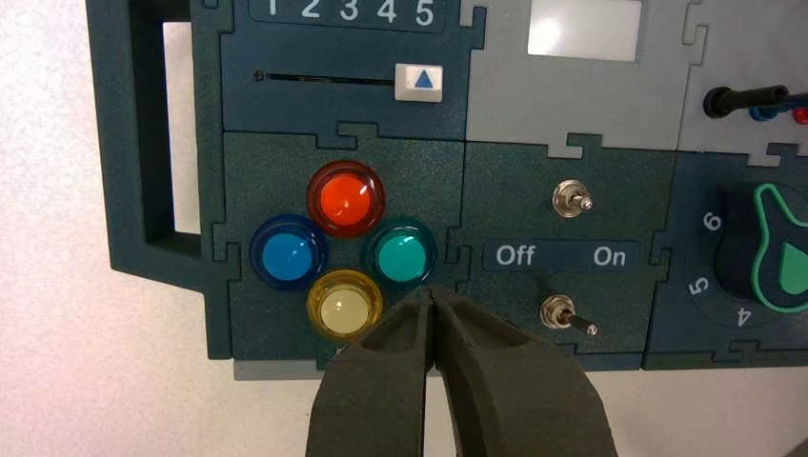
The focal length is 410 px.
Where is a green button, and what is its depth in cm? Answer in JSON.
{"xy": [400, 258], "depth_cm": 17.2}
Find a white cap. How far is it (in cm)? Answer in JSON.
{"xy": [418, 83], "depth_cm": 15.5}
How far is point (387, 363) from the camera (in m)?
0.08
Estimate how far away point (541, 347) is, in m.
0.09
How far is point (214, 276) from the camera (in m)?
0.17
